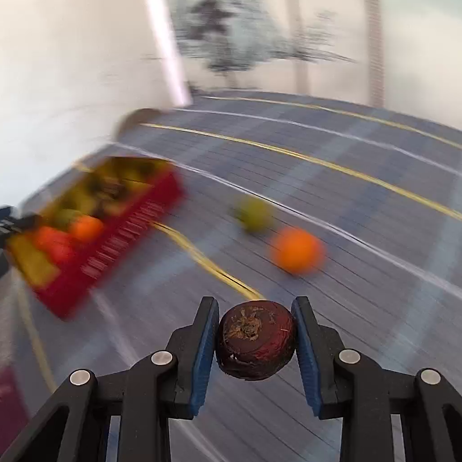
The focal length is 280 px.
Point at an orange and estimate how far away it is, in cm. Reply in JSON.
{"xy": [296, 251], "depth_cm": 22.6}
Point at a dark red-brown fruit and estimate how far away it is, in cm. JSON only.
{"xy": [256, 333], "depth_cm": 9.7}
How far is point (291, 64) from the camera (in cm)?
111.8
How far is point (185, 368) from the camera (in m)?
0.073
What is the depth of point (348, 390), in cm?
6.4
